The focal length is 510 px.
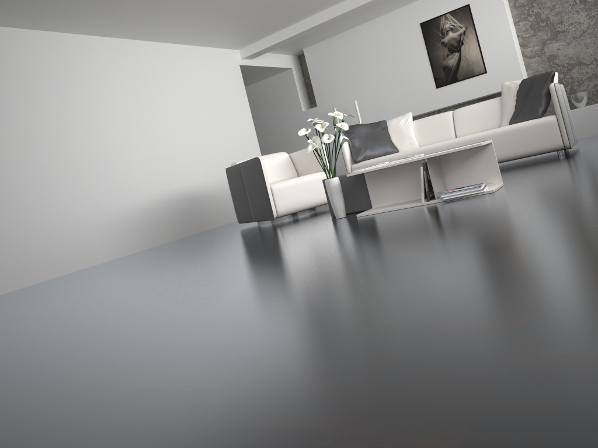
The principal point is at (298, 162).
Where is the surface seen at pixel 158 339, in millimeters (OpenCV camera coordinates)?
(-425, 538, 1557)

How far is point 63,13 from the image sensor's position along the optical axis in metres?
5.07

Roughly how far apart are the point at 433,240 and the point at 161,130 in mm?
4869

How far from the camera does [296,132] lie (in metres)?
9.09

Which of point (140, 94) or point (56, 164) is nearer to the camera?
point (56, 164)

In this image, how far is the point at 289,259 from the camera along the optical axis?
249 centimetres

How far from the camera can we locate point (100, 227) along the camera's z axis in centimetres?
541

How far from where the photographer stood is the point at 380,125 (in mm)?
5958

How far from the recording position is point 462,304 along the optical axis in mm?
1190

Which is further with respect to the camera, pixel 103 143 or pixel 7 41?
pixel 103 143

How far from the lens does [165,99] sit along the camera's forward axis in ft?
21.3

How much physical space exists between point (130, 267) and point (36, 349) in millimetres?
2297

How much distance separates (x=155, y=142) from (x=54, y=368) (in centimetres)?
489

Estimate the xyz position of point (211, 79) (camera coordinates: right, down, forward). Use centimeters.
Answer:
(-123, -117, 726)

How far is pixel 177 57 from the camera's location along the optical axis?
268 inches

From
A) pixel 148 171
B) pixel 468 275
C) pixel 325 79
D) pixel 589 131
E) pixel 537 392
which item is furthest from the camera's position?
pixel 325 79

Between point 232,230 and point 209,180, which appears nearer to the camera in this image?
point 232,230

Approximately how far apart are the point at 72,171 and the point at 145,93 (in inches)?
56.3

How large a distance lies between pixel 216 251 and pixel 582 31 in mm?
5717

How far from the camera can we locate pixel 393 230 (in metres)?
2.61

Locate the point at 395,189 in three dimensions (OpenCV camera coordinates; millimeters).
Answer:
(717, 200, 3813)

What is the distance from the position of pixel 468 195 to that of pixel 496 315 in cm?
229

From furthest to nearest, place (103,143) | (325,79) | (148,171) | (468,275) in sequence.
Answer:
(325,79) → (148,171) → (103,143) → (468,275)
